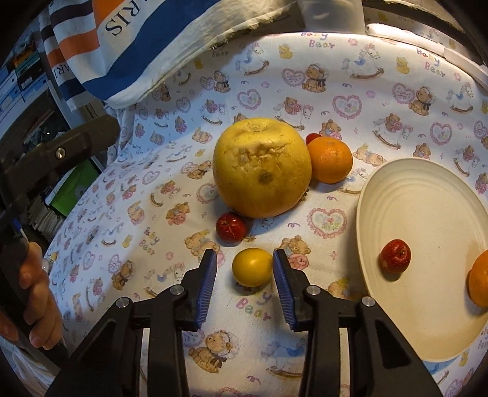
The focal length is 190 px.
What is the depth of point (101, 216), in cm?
25.6
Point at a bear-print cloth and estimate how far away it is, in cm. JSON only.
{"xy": [143, 225], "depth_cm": 20.8}
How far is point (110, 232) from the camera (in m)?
0.220
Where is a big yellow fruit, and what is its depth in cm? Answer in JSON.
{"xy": [261, 159], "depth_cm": 12.4}
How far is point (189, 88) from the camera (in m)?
0.256
